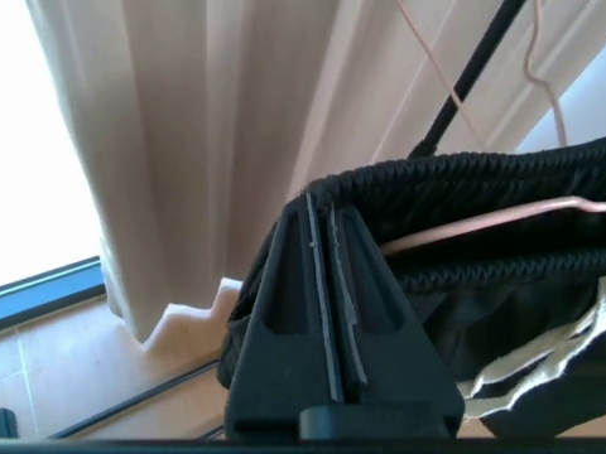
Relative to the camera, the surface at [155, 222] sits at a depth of 85.7 centimeters.
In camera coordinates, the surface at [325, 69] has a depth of 68.6 centimeters.
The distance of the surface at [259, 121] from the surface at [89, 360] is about 78.3 centimeters.
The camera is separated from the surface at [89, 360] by 105.6 centimeters.
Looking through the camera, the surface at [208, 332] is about 118.3 centimeters away.
